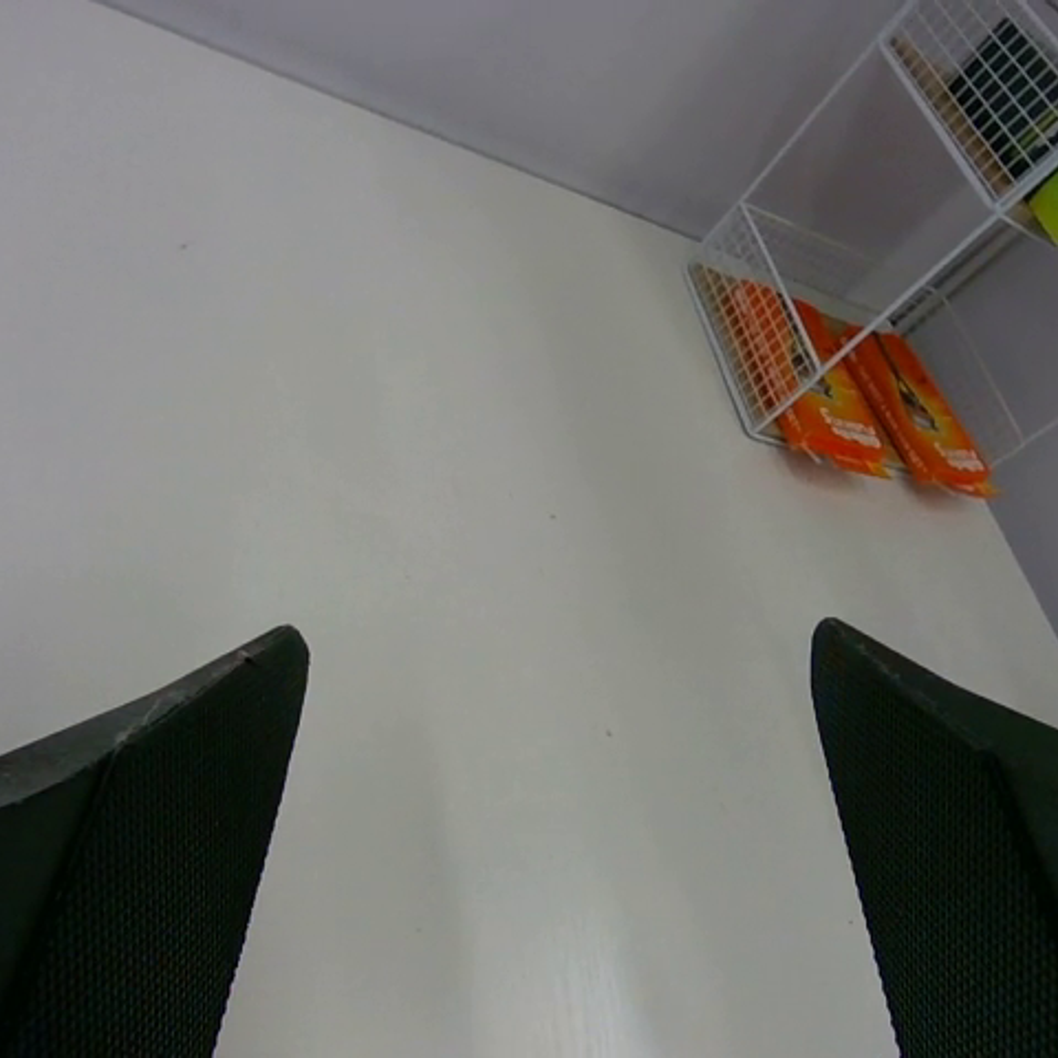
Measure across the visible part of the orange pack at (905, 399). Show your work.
True span ≈ 18.0 cm
Opposite edges: (866, 338), (965, 492)
Span in the image = sqrt((965 - 866)^2 + (492 - 338)^2) = 183 px
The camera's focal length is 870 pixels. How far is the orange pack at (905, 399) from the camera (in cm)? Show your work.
Distance = focal length * true span / span in the image = 870 * 18.0 / 183 = 85.6 cm
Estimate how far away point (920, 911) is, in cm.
10.3
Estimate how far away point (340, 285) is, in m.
0.54
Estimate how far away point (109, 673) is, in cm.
34.5
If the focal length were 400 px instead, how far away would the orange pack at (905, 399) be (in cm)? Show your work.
Distance = focal length * true span / span in the image = 400 * 18.0 / 183 = 39.3 cm
